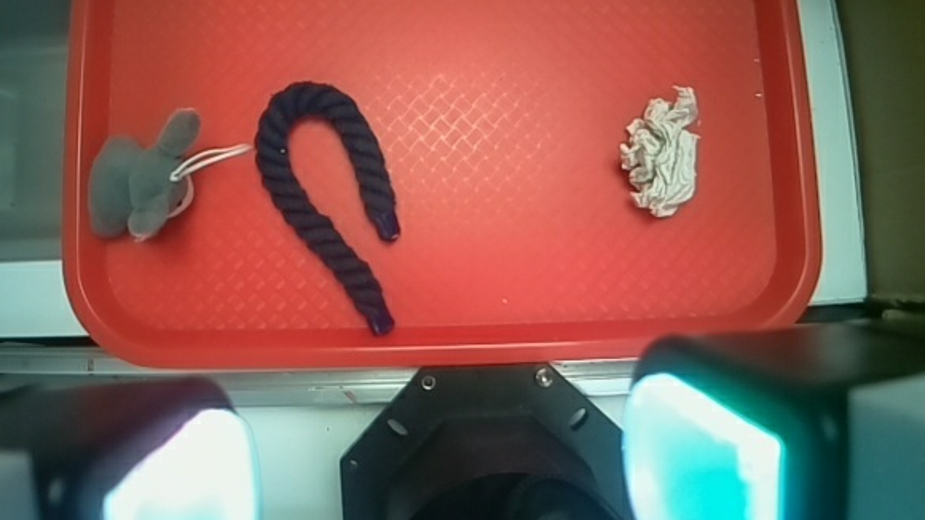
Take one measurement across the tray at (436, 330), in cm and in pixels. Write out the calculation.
Actual size ~ 40.5 cm
Edges: (69, 103), (807, 103)
Size in the image = 807 - 69 = 738 px
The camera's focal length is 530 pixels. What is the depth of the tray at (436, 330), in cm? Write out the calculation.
Depth = focal length * actual size / size in the image = 530 * 40.5 / 738 = 29.1 cm
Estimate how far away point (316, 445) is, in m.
0.280
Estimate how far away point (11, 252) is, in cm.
28.5
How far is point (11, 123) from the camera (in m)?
0.289
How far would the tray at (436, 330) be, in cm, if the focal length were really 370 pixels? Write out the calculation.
Depth = focal length * actual size / size in the image = 370 * 40.5 / 738 = 20.3 cm
